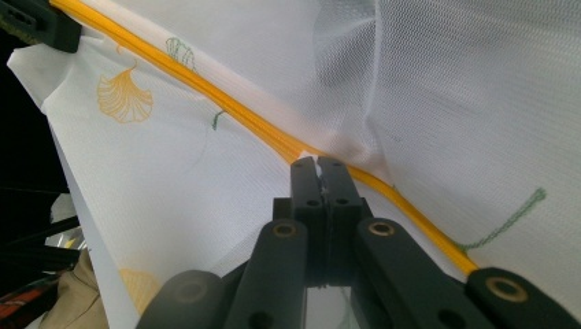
**Question:** What's the depth to pixel (62, 248)?
A. 564.3 cm B. 282.7 cm C. 70.9 cm D. 141.6 cm
**Answer:** D.

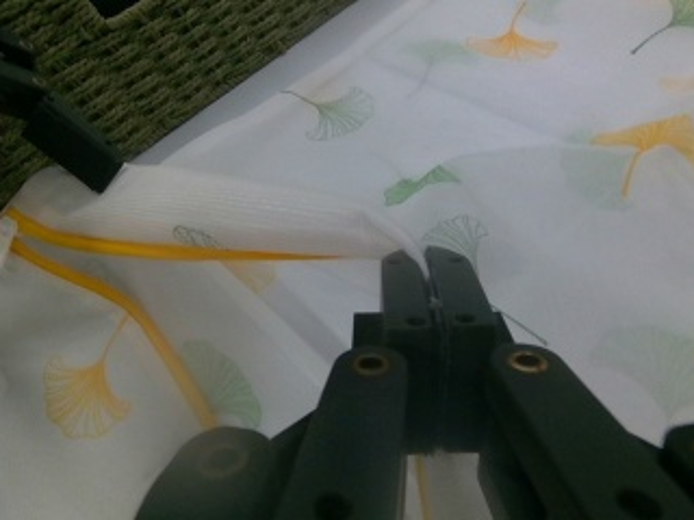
**Question:** What's the depth to pixel (155, 451)?
A. 9.6 cm B. 29.5 cm C. 20.2 cm D. 13.9 cm
**Answer:** C.

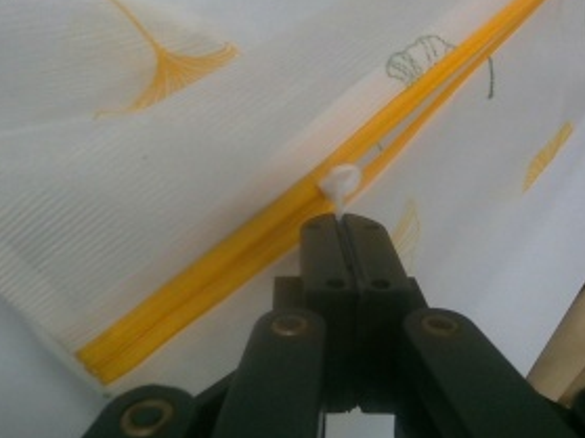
**Question:** What's the depth to pixel (403, 154)?
A. 20.3 cm B. 13.4 cm
**Answer:** A.

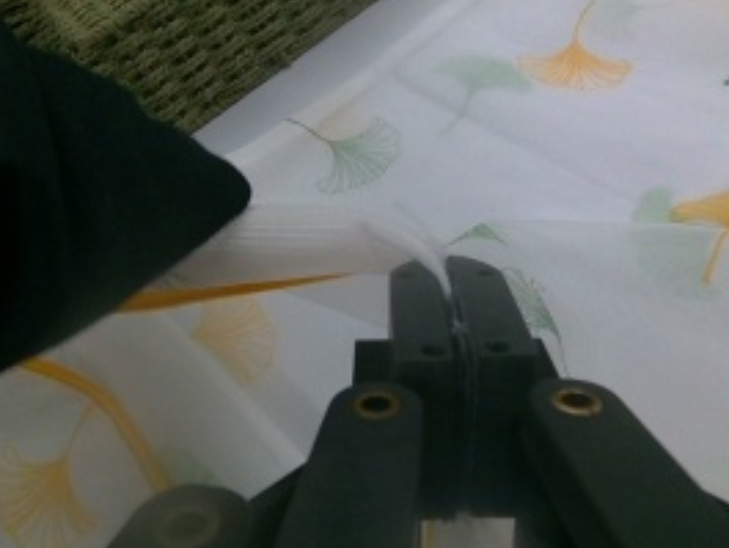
**Question:** What's the depth to pixel (37, 428)?
A. 6.7 cm B. 25.1 cm C. 13.0 cm D. 48.6 cm
**Answer:** B.

